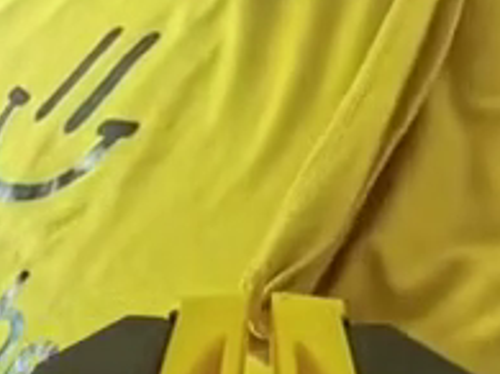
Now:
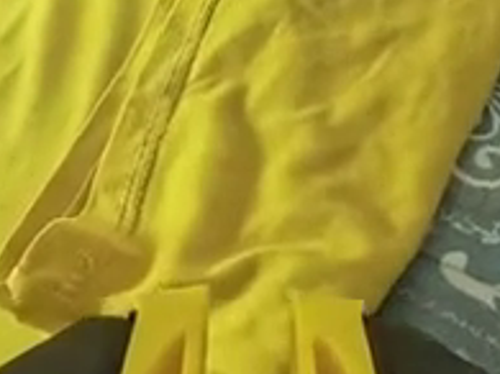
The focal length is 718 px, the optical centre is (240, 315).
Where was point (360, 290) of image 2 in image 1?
out of view
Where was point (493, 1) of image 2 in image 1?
out of view
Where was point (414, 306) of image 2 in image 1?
out of view
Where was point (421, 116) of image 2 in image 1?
out of view
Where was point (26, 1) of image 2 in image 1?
out of view
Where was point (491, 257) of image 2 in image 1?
out of view
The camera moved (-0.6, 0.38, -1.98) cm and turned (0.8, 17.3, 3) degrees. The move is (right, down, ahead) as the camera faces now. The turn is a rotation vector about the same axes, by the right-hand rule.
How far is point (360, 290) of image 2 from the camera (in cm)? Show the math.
In image 1: out of view, so can't triangulate
Depth ~ 22.9 cm
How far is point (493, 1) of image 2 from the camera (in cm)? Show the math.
In image 1: out of view, so can't triangulate
Depth ~ 28.2 cm
